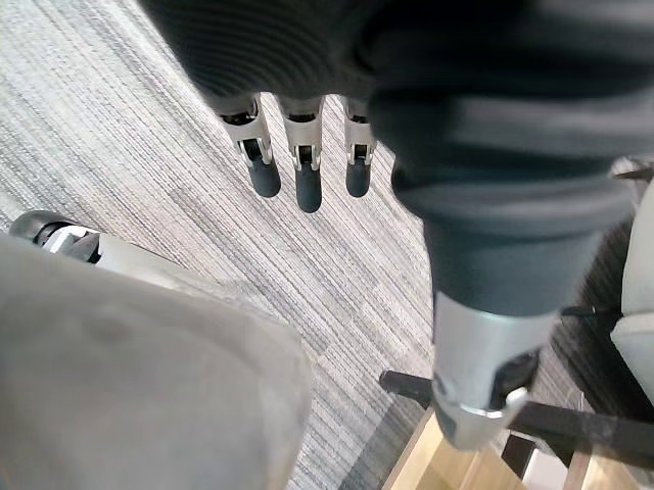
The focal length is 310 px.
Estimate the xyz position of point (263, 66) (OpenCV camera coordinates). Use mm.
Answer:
(-17, -43, 70)

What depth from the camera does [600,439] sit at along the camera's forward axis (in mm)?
215

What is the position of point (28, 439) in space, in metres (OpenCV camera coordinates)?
(-0.123, 0.074, 0.119)

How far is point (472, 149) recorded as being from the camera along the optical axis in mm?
48

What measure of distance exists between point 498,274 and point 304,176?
11.9 cm

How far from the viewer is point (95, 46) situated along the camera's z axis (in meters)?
0.421

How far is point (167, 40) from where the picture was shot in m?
0.069

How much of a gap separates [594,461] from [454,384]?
0.256 meters

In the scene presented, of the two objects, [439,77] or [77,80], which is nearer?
[439,77]

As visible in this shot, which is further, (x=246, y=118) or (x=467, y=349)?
(x=246, y=118)

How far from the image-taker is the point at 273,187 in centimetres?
15.9

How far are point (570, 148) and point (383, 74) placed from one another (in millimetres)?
31

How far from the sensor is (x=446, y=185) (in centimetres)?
5.4

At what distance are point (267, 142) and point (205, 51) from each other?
0.065 m

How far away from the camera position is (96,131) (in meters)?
0.408

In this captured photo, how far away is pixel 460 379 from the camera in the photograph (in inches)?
2.76

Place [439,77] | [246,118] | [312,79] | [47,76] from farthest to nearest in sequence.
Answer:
[47,76]
[246,118]
[312,79]
[439,77]

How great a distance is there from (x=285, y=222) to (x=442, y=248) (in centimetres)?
44.7

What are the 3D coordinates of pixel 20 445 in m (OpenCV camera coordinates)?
(-0.124, 0.076, 0.118)

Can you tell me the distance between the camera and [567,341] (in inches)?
27.27

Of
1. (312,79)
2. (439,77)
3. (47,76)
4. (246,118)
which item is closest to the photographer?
(439,77)

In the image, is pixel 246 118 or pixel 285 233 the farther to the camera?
pixel 285 233

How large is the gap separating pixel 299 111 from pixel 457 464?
397mm
